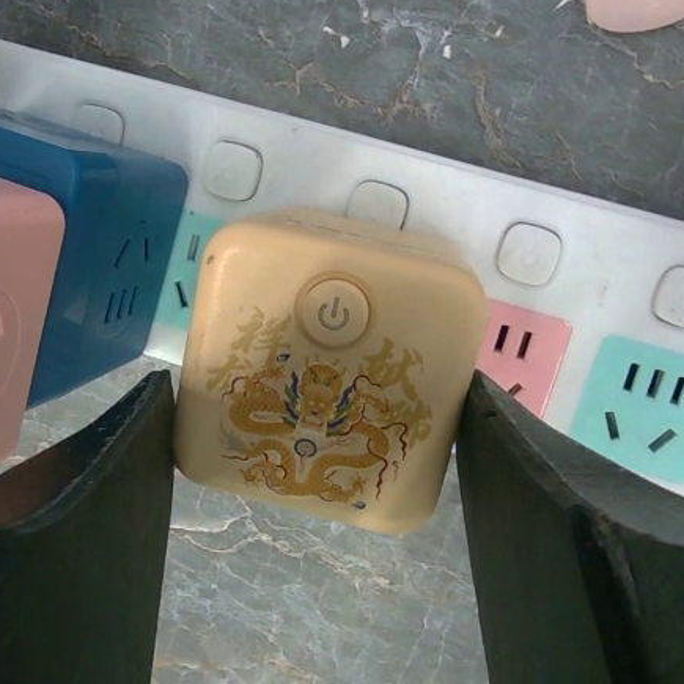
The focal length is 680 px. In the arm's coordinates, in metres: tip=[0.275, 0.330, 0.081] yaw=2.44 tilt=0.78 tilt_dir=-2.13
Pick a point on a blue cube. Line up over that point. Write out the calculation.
Blue cube: pixel (117, 187)
Spot straight below the gripper: (321, 385)
Offset right in the picture ≈ -0.046 m
Offset up in the picture ≈ 0.044 m
Picture right, in the arm's axes = (cos(yaw), sin(yaw)) = (cos(2.44), sin(2.44)) = (-0.764, 0.645)
Picture up, in the arm's axes = (-sin(yaw), cos(yaw)) = (-0.645, -0.764)
Move = offset right × picture right + offset up × picture up = -0.046 × (-0.764, 0.645) + 0.044 × (-0.645, -0.764) = (0.007, -0.063) m
New position = tip + move = (0.275, 0.330) + (0.007, -0.063) = (0.282, 0.267) m
Distance to move = √(0.007² + (-0.063)²) = 0.063 m
Already lined up (within 0.02 m)? 0.063 ≥ 0.02, so no
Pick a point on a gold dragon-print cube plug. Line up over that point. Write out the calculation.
Gold dragon-print cube plug: pixel (338, 305)
Spot straight below the gripper: (321, 385)
Offset right in the picture ≈ 0.007 m
Offset up in the picture ≈ 0.020 m
Picture right, in the arm's axes = (cos(yaw), sin(yaw)) = (cos(2.44), sin(2.44)) = (-0.764, 0.645)
Picture up, in the arm's axes = (-sin(yaw), cos(yaw)) = (-0.645, -0.764)
Move = offset right × picture right + offset up × picture up = 0.007 × (-0.764, 0.645) + 0.020 × (-0.645, -0.764) = (-0.018, -0.011) m
New position = tip + move = (0.275, 0.330) + (-0.018, -0.011) = (0.257, 0.319) m
Distance to move = √((-0.018)² + (-0.011)²) = 0.021 m
Already lined up (within 0.02 m)? 0.021 ≥ 0.02, so no
